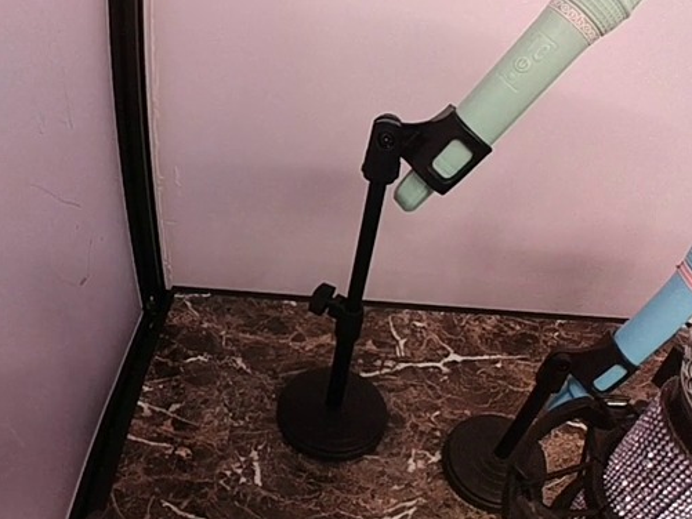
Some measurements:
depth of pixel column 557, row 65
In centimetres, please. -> 24.9 cm or so.
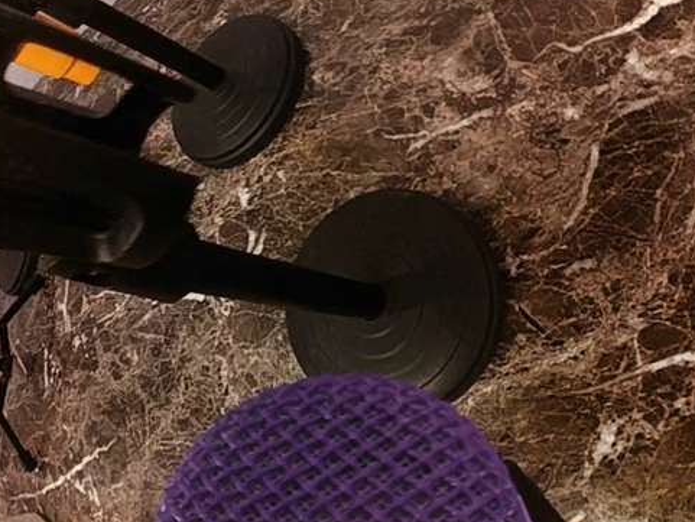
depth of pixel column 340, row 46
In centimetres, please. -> 28.5 cm or so.
